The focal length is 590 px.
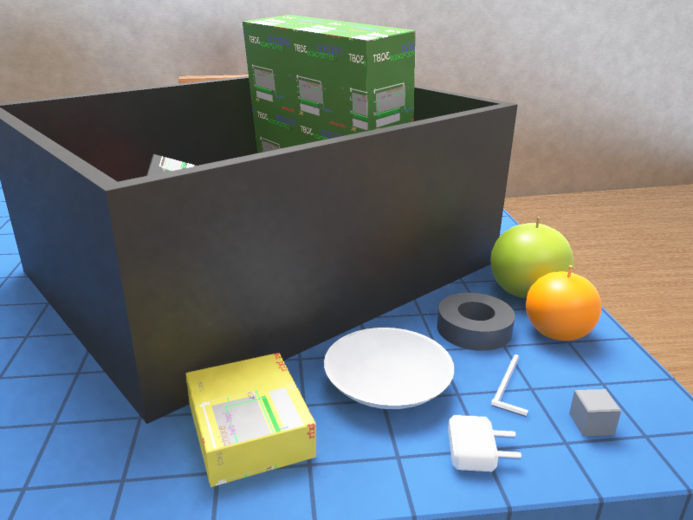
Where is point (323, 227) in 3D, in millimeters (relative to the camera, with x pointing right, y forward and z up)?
(-18, 455, 25)

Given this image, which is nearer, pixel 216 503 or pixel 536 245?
pixel 216 503

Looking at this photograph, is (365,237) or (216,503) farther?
(365,237)

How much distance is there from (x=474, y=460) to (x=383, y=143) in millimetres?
245

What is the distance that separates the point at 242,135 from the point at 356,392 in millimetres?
397

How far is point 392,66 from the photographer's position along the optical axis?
53.4 centimetres

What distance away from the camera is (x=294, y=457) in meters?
0.373

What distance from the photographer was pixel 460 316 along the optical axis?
0.504m

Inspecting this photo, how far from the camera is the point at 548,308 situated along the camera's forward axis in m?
0.482

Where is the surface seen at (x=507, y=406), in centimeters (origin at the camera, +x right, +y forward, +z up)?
(11.5, 42.3, -10.5)

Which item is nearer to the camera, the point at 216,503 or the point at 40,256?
the point at 216,503

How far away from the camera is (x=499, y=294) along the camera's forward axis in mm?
579

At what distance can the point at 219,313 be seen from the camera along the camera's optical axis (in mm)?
417

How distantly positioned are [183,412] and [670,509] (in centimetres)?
32.4

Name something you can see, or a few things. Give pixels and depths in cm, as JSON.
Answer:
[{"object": "bowl", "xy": [389, 367], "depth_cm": 46.2}, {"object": "box", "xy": [327, 78], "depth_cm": 55.9}, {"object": "block", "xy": [594, 412], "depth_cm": 39.2}]

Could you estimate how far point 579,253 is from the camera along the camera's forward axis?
8.790 feet

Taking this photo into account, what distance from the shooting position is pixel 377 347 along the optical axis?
1.569 feet

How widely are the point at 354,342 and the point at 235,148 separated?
1.128 ft
